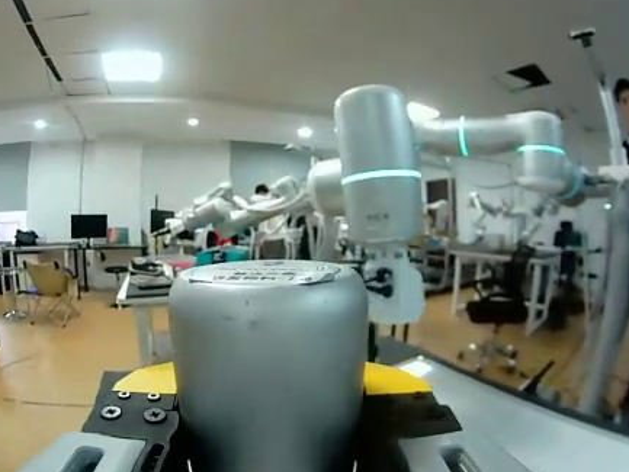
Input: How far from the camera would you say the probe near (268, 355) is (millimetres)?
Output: About 60 mm
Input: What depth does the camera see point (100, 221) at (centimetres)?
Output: About 368.4 cm
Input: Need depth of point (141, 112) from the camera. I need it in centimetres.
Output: About 331.5 cm
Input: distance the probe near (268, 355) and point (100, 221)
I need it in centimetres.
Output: About 475.1 cm
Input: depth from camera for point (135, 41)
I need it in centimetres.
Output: About 192.3 cm
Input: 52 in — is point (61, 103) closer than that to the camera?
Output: Nope
